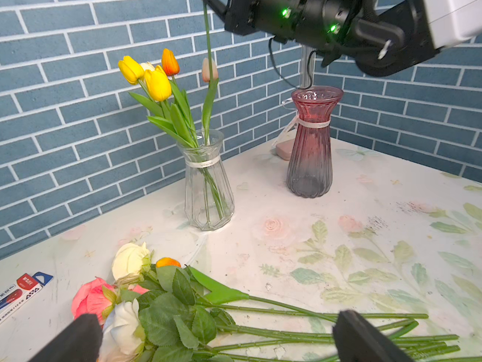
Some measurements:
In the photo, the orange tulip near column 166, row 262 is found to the left of the gripper.
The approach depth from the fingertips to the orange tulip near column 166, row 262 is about 23.9 cm.
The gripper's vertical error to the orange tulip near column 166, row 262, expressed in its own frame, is 21.5 cm down.
